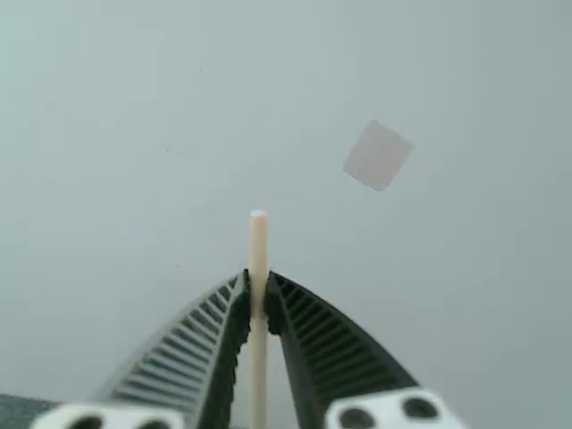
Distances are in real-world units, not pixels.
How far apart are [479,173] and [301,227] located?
0.201 m

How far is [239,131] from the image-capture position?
354mm

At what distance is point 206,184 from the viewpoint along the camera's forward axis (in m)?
0.365

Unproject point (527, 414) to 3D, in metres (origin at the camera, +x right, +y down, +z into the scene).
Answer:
(0.377, 0.308, 0.622)

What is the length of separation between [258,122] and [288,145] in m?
0.034

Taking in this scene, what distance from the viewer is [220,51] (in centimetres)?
32.6

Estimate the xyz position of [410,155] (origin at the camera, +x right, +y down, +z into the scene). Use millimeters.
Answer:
(127, -59, 406)

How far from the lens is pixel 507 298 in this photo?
1.689 feet

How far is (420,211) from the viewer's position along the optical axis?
1.423 ft

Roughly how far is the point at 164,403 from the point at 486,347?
56.5 cm

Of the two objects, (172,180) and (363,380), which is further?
(172,180)

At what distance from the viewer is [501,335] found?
1.768 ft

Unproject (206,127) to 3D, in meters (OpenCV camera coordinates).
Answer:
(-0.067, -0.075, 0.345)

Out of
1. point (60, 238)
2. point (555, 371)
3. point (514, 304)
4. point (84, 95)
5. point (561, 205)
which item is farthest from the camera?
point (555, 371)

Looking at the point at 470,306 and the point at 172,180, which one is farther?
the point at 470,306

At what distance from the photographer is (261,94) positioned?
0.346m

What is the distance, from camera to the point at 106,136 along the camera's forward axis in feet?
1.078

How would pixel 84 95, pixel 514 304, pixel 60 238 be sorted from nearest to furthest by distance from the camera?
pixel 84 95
pixel 60 238
pixel 514 304

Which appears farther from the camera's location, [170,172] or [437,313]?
[437,313]

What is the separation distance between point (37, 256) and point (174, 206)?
12.3 cm

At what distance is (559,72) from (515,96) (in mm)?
56

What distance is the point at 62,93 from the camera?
0.309m

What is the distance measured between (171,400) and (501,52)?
0.432 m
